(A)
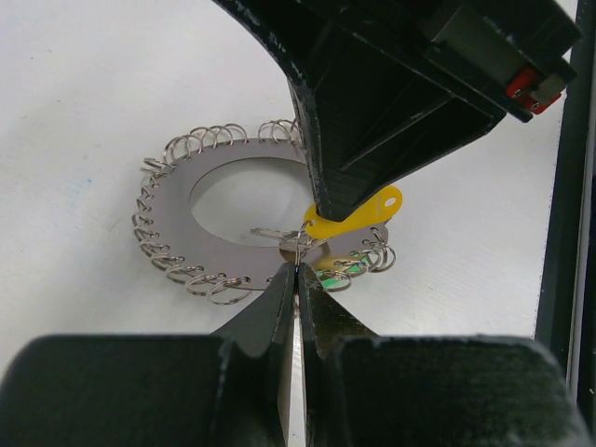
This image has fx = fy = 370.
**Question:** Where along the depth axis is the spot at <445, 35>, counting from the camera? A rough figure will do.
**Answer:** ~80 mm

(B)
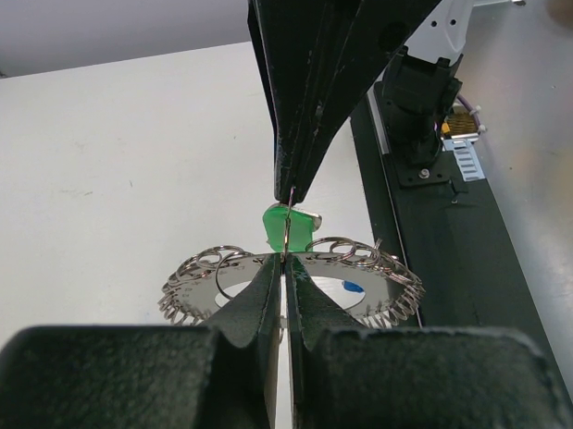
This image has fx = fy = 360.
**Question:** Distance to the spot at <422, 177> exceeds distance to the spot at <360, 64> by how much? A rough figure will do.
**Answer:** ~395 mm

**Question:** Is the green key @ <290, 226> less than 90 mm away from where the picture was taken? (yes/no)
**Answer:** no

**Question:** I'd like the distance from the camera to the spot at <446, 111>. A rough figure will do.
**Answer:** ~448 mm

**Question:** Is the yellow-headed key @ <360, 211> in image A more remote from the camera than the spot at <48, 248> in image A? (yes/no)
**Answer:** no

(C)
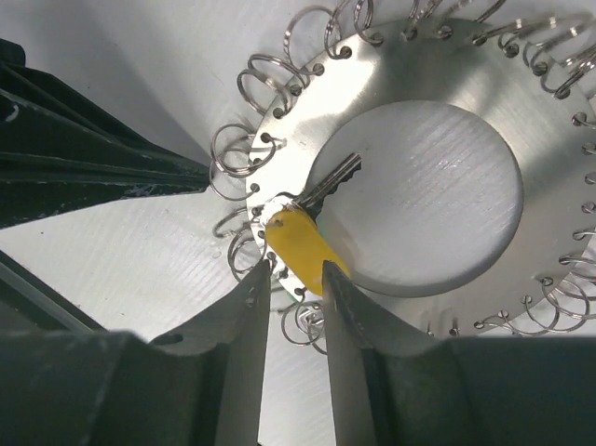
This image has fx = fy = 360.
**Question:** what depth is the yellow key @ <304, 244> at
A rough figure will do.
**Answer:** ~162 mm

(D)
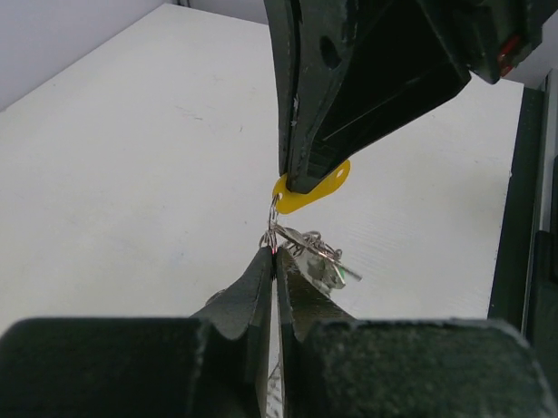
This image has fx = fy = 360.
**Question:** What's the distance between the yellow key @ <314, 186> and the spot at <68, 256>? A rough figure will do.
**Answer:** ~342 mm

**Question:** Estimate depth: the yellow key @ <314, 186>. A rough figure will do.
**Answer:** ~157 mm

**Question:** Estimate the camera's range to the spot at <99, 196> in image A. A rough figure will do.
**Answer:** ~235 mm

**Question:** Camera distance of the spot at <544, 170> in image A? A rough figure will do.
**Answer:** ~292 mm

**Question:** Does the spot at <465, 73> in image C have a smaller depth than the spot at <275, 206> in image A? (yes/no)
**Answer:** yes

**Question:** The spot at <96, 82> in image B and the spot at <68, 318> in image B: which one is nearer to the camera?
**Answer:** the spot at <68, 318> in image B

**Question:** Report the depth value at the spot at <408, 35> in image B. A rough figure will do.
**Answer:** ~99 mm

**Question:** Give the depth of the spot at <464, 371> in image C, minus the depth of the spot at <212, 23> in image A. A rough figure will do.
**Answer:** -283 mm

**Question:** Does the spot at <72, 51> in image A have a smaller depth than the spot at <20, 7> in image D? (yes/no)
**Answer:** yes

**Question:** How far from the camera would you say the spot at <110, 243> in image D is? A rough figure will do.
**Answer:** ~393 mm

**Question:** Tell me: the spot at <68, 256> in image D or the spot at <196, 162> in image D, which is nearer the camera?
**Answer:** the spot at <68, 256> in image D

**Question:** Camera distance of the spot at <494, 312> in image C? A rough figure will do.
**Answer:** ~179 mm

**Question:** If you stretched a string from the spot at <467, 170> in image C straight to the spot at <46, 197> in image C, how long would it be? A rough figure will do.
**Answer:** ~158 mm

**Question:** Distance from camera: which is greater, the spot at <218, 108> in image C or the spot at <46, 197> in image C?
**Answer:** the spot at <218, 108> in image C

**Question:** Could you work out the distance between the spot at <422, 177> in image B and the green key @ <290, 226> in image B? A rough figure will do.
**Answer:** ~385 mm

